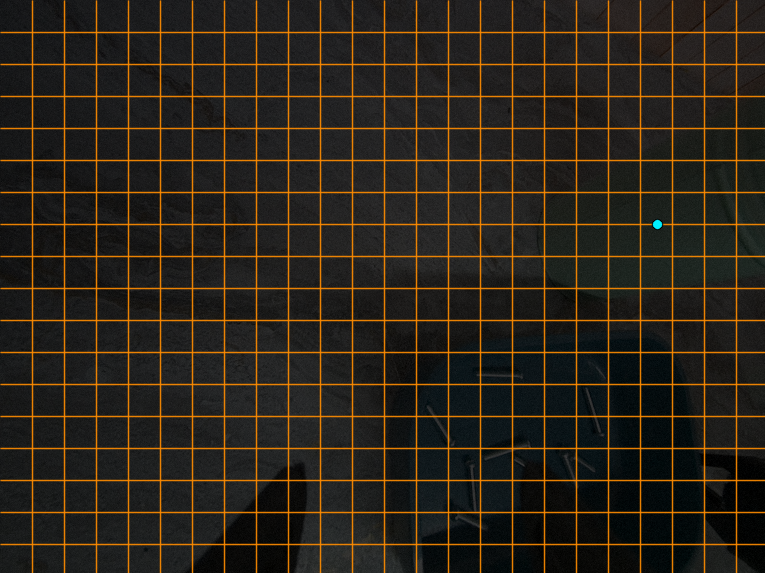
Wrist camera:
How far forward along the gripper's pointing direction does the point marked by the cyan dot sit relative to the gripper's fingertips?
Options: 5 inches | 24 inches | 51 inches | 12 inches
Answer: 5 inches
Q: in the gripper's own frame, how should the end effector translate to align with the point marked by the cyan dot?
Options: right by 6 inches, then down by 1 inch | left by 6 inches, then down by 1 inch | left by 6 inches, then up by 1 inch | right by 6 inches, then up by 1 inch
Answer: right by 6 inches, then up by 1 inch
